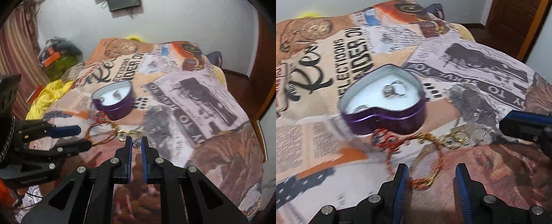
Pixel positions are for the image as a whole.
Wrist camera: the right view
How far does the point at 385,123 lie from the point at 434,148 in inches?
2.27

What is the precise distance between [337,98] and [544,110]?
12.57 inches

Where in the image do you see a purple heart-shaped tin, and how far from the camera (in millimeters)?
(382,116), 163 millimeters

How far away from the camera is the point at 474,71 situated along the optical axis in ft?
0.833

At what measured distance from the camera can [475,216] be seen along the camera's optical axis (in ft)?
0.195

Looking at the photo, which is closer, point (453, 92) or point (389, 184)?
point (389, 184)

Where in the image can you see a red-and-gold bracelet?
(430,158)

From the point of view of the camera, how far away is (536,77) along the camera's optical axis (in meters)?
0.260

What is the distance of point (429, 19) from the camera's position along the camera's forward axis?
60.1 cm

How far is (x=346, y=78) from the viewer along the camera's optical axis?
0.258 m

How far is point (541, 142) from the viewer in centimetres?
9.1

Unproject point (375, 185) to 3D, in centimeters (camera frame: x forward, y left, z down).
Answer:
(12.1, 3.2, 5.9)

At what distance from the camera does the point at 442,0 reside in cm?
143.1

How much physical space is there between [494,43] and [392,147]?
2.058m

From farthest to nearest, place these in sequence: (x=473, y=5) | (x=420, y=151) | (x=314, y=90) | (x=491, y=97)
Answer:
(x=473, y=5) → (x=314, y=90) → (x=491, y=97) → (x=420, y=151)

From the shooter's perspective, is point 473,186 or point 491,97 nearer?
point 473,186

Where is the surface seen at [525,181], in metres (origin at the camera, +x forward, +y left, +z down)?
(0.129, -0.117, 0.072)

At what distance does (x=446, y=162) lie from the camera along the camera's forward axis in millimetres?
152

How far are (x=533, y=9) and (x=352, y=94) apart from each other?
194.6cm
